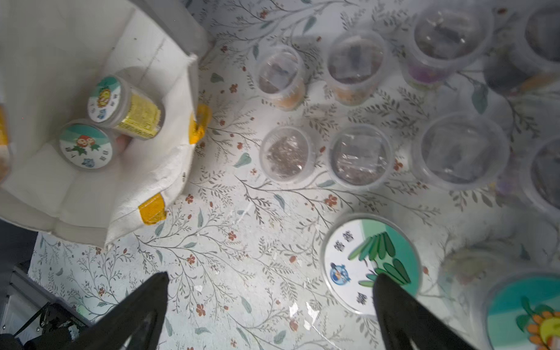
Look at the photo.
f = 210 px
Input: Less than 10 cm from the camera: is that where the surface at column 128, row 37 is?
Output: No
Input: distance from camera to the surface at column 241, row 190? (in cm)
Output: I'd say 33.5 cm.
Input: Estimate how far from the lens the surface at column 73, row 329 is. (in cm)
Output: 41.2 cm or so.
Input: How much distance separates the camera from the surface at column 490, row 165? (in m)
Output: 0.186 m, roughly.
